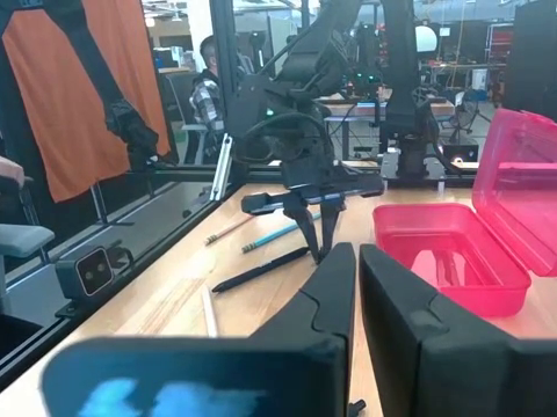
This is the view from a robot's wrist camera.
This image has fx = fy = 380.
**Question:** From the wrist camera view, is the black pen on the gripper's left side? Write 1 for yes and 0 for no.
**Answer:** 1

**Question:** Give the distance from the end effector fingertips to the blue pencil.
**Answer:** 44.1 centimetres

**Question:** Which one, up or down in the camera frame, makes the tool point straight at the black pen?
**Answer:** down

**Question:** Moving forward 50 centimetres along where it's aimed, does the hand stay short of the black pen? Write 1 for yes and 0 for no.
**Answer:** 0

